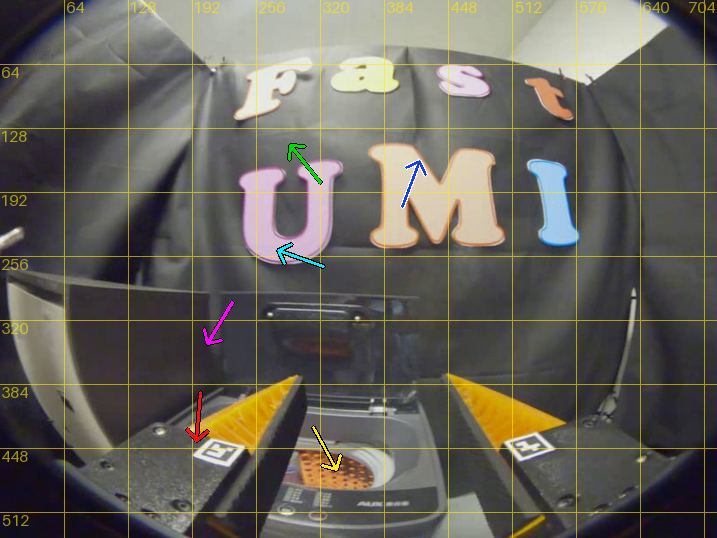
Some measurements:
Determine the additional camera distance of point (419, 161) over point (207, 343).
9.1 inches

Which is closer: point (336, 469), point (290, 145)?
point (336, 469)

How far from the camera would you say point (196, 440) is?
2.6 inches

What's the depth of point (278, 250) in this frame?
26.6 inches

